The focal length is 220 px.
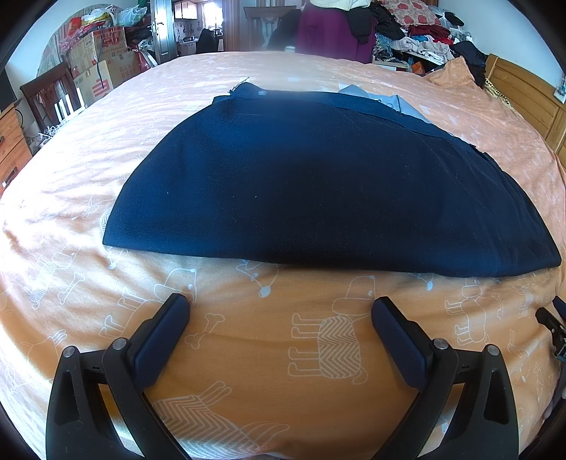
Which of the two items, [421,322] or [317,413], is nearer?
[317,413]

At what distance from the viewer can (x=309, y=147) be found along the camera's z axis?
0.153 m

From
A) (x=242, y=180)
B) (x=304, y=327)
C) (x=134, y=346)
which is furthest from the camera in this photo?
(x=242, y=180)

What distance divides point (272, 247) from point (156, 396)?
0.095 m

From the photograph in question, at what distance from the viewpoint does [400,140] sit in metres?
0.176

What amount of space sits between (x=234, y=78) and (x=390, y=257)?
1.601 ft

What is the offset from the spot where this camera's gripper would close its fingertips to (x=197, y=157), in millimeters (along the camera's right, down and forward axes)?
(-61, -89, 9)

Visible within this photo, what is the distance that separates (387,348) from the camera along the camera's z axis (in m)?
0.079

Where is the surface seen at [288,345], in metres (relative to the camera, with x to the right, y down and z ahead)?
(0.002, 0.049, 0.088)

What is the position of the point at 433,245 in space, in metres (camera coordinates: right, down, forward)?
(0.090, 0.006, 0.107)

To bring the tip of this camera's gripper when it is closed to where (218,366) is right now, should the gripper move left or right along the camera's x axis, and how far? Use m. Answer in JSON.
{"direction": "left", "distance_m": 0.028}

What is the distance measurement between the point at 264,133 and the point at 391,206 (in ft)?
0.362

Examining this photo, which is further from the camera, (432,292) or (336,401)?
(432,292)

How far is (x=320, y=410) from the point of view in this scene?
0.068 metres

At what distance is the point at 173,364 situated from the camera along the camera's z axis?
0.254 ft

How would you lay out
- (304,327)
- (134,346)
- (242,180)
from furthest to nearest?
(242,180)
(304,327)
(134,346)

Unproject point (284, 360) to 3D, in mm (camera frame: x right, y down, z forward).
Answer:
(1, 55, 83)

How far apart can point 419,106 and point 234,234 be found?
519 mm

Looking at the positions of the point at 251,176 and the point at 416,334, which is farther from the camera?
the point at 251,176

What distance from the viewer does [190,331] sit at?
3.53 inches

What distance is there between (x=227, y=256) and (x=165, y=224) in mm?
42

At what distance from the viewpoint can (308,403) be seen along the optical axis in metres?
0.070

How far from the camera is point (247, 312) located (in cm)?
9.7

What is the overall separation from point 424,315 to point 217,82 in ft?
1.669

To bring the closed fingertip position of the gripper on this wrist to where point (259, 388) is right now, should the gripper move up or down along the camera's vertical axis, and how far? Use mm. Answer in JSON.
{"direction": "down", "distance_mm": 30}

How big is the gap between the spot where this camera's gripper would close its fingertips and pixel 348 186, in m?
0.077

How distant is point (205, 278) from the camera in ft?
0.354
